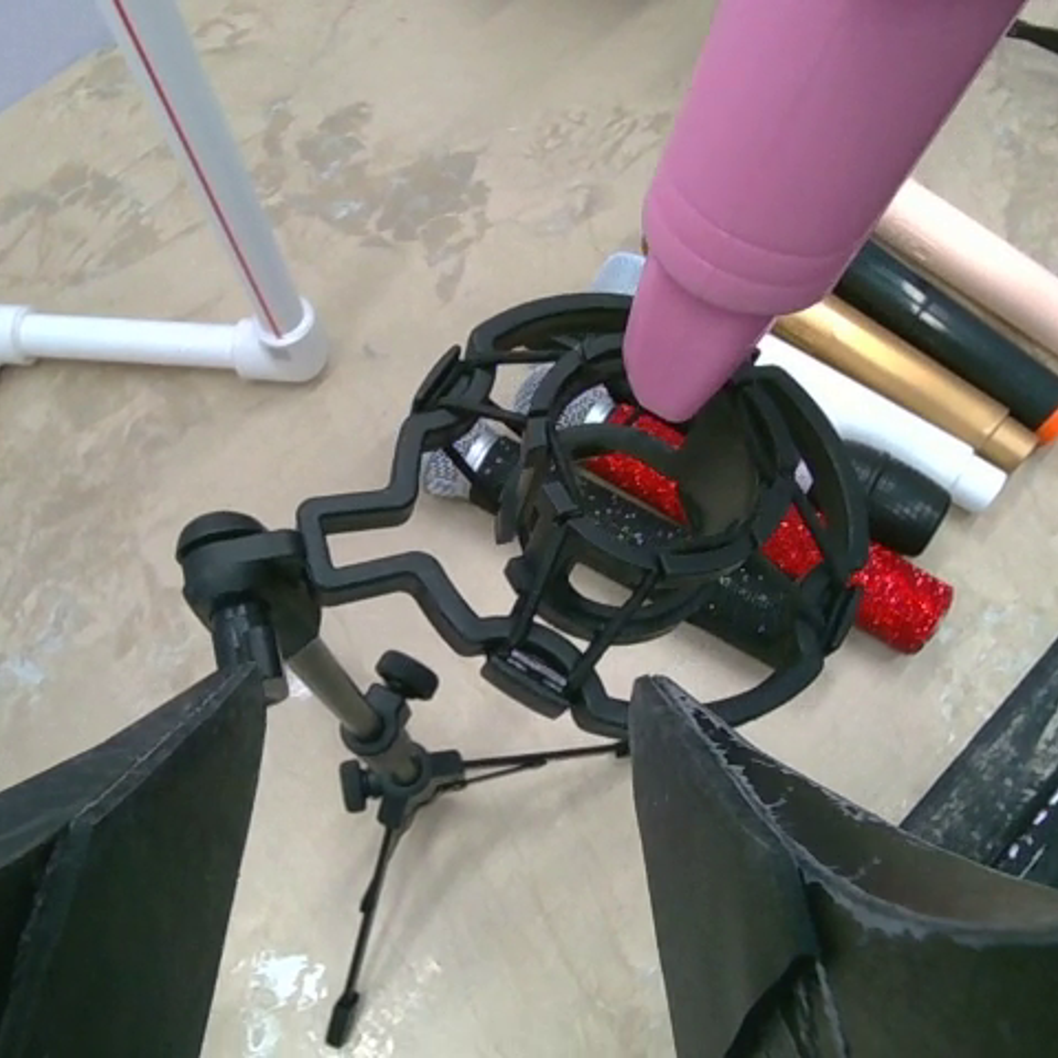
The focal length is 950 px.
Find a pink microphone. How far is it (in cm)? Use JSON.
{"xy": [827, 87], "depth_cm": 11.1}
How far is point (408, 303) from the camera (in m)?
0.561
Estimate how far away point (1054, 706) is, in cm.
45.2
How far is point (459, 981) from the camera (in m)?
0.421
